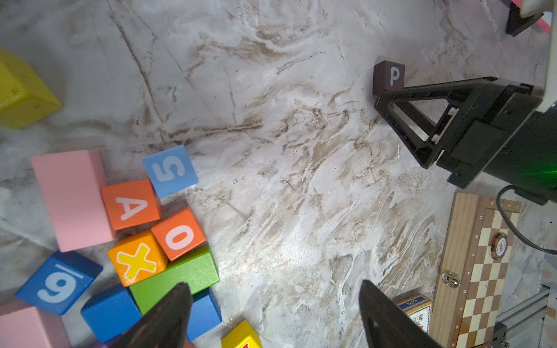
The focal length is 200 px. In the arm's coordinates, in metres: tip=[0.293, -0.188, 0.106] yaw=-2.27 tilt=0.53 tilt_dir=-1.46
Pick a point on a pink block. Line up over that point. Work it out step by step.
Pink block: pixel (70, 173)
Spot straight below the gripper: (236, 229)
Error right in the picture ≈ -0.109 m
Error up in the picture ≈ 0.053 m
Picture right, in the arm's axes = (cos(yaw), sin(yaw)) = (cos(-2.27), sin(-2.27)) = (-0.644, -0.765)
Picture up, in the arm's axes = (-sin(yaw), cos(yaw)) = (0.765, -0.644)
Move = error right × picture right + error up × picture up = -0.109 × (-0.644, -0.765) + 0.053 × (0.765, -0.644) = (0.111, 0.049) m
New position = tip + move = (0.293, -0.188) + (0.111, 0.049) = (0.404, -0.139) m
Distance to move = √(0.111² + 0.049²) = 0.121 m
Already lined up (within 0.02 m)? 0.121 ≥ 0.02, so no
